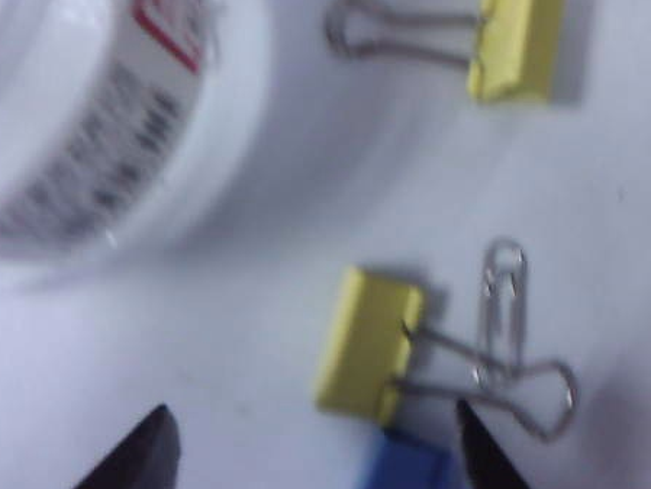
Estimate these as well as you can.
Question: Q: in the gripper's frame, how should the end effector translate to align with the paper clip @ [515, 25] in cm? Roughly is fine.
Answer: Right: 3 cm, then up: 4 cm

Question: How far in the gripper's pointing direction does the paper clip @ [515, 25] lie beyond the fingertips in cm? Roughly is fine.
Answer: 6 cm

